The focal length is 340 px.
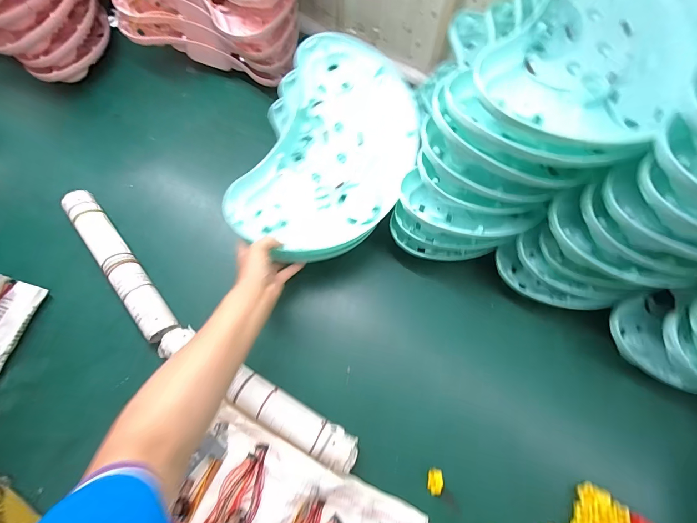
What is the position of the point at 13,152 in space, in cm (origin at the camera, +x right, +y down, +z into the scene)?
(-66.2, -21.4, 67.4)

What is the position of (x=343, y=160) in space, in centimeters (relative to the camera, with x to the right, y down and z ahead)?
(-0.8, -15.6, 53.0)

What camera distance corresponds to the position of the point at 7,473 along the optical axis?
48.4 centimetres

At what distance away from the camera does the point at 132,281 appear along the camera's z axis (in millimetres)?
542

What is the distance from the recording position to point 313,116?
0.540 meters

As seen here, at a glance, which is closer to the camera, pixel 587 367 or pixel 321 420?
pixel 321 420

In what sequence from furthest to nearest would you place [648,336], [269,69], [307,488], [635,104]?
[269,69] > [648,336] > [307,488] > [635,104]

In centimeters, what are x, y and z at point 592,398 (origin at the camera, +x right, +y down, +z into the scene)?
(38.3, 21.5, 53.5)

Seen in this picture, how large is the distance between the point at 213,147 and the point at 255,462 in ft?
1.815

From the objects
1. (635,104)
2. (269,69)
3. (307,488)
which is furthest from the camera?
(269,69)

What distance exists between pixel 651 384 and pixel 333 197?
0.565 metres

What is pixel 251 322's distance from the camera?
414 mm

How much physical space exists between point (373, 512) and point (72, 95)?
3.087 feet

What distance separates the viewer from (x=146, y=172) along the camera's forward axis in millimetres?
646

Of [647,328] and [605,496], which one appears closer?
[605,496]

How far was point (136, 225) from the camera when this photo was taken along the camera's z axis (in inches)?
23.75

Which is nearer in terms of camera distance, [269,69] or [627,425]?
[627,425]

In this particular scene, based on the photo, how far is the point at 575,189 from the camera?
0.405m

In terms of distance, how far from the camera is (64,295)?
577 millimetres

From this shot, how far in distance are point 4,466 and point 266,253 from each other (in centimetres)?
49.5

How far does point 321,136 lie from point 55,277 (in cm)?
51.9

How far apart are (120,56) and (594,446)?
1.147 m

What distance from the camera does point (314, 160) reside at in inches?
20.69
